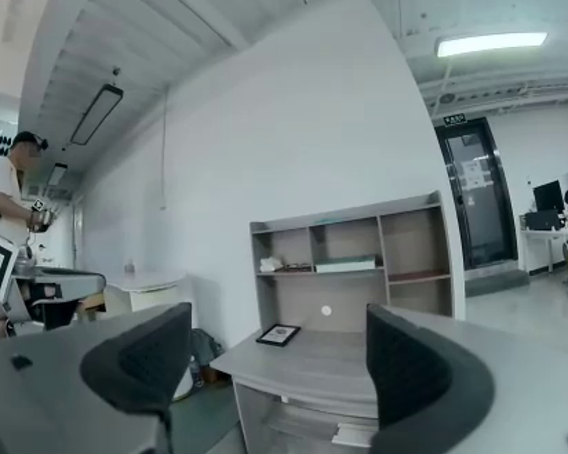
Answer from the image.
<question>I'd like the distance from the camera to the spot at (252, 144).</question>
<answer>122cm.</answer>
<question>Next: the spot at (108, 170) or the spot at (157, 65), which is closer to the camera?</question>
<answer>The spot at (157, 65).</answer>
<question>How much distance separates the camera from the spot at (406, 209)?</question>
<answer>76cm.</answer>
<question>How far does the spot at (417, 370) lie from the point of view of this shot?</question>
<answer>5cm.</answer>
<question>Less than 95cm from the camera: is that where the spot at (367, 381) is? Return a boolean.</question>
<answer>True</answer>
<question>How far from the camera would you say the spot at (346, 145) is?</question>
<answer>98cm.</answer>
